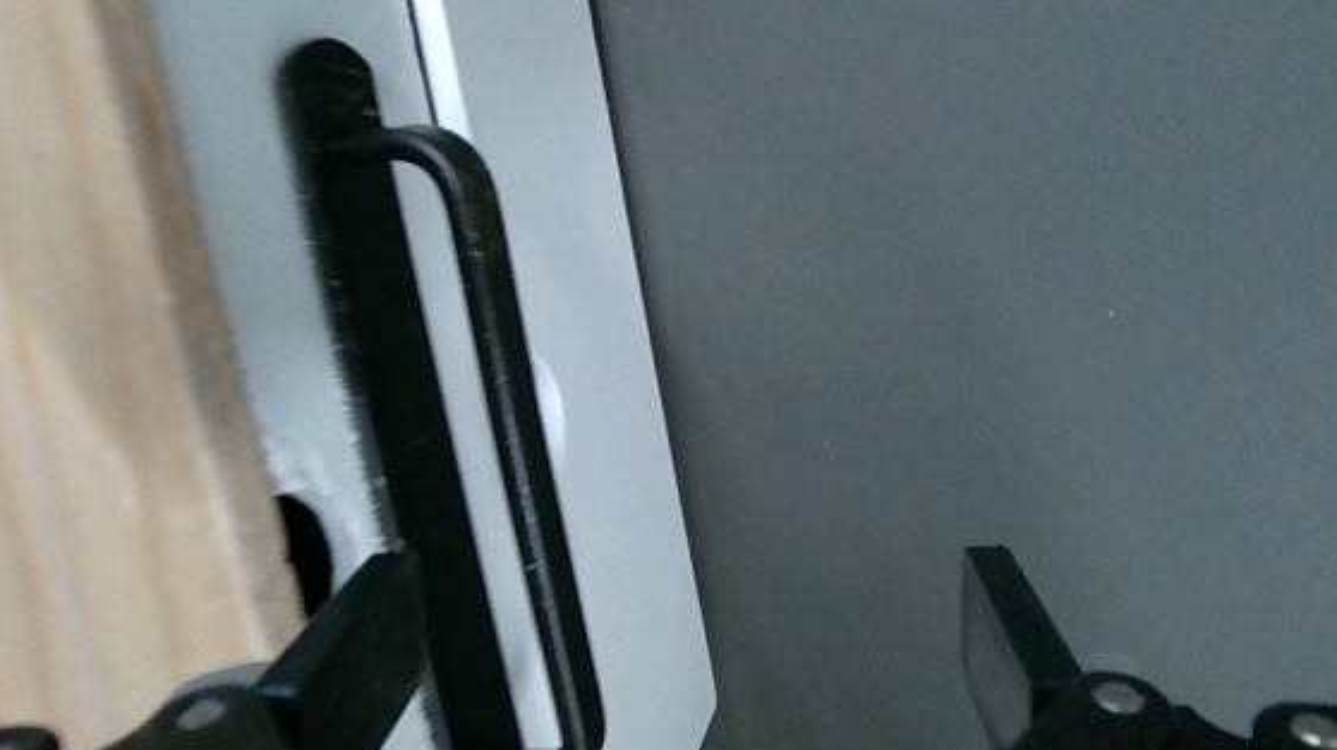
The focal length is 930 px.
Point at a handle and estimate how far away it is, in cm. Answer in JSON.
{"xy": [348, 152], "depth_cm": 19.8}
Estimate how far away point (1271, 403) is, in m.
0.32
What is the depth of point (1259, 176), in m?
0.31
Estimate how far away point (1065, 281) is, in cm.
33.0
